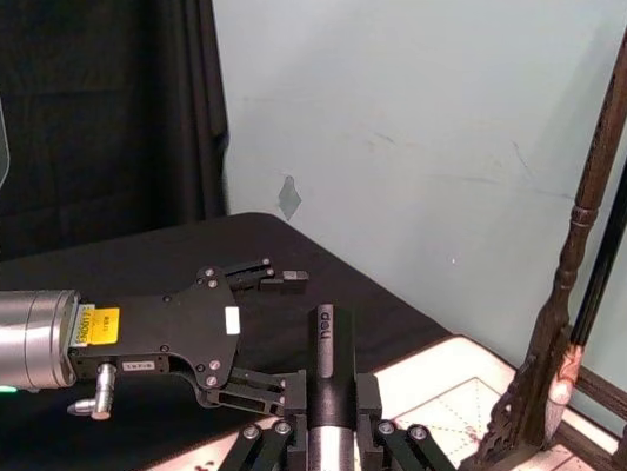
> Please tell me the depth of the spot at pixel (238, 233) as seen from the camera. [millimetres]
728 millimetres
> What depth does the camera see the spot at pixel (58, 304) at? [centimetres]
27 centimetres
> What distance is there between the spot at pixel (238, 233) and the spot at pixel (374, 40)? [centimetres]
35 centimetres
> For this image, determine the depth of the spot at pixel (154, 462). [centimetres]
34 centimetres
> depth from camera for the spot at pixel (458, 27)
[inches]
17 inches
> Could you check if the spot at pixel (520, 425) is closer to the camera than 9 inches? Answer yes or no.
No
